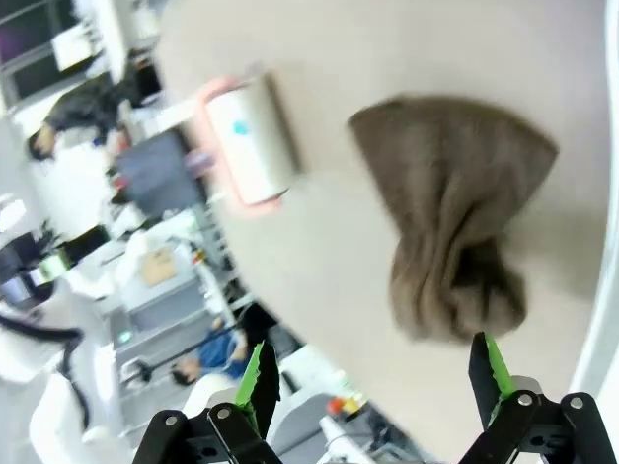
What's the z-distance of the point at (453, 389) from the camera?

Roughly 276 mm.

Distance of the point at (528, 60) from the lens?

Roughly 119 mm.

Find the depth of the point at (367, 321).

Roughly 366 mm.

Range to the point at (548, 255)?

Roughly 153 mm.

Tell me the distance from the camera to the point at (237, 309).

Roughly 2339 mm.

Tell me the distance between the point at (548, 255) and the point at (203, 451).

Roughly 172 mm.

